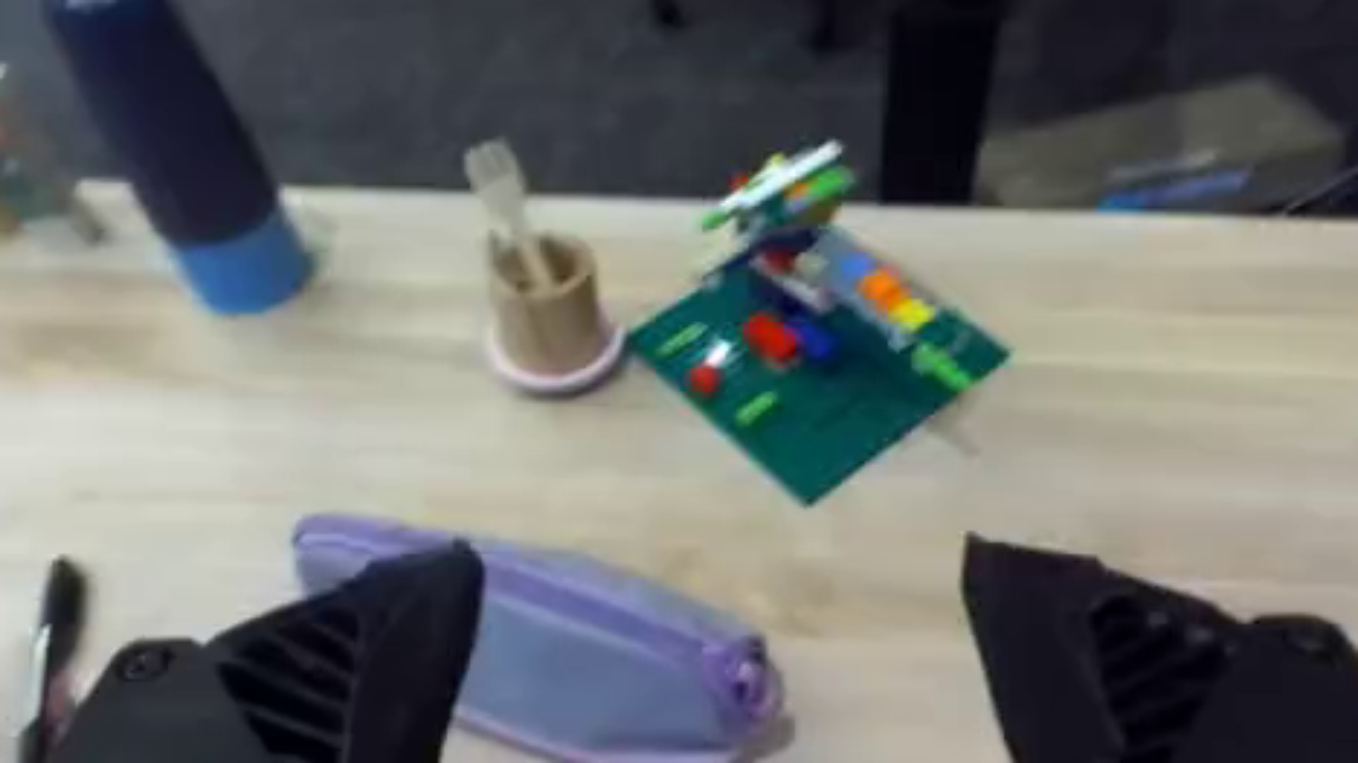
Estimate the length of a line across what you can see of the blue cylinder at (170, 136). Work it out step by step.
True size ≈ 6.6 cm
Edge pixels: (121, 163), (231, 103)
Apparent size = √((231 − 121)² + (163 − 103)²) = 125 px
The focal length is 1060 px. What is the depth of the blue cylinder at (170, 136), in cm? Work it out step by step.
Depth = focal length × true size ÷ apparent size = 1060 × 6.6 ÷ 125 = 56.0 cm
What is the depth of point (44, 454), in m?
0.598
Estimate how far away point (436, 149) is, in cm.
216.3
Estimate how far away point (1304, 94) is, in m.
2.120
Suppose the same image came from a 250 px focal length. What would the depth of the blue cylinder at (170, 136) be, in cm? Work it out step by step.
Depth = focal length × true size ÷ apparent size = 250 × 6.6 ÷ 125 = 13.2 cm
